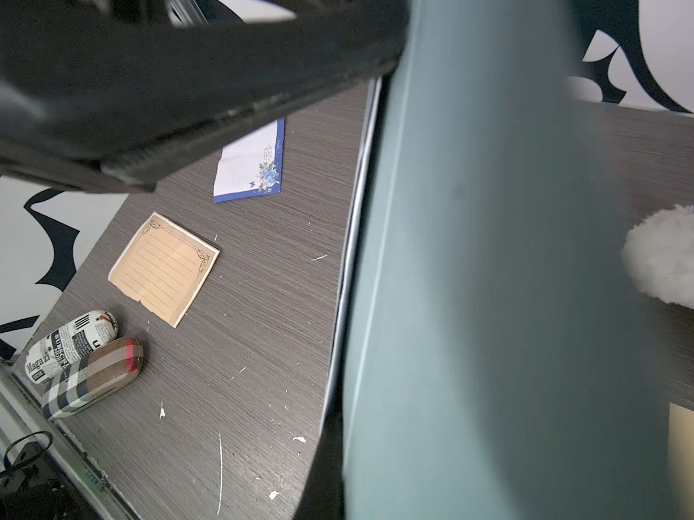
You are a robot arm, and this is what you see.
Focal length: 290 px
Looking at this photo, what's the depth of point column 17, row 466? 15.8 inches
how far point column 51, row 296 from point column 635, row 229 34.5 inches
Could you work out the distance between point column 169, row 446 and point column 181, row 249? 10.4 inches
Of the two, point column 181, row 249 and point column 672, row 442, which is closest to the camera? point column 672, row 442
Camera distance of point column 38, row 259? 20.8 inches
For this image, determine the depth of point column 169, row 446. 14.9 inches
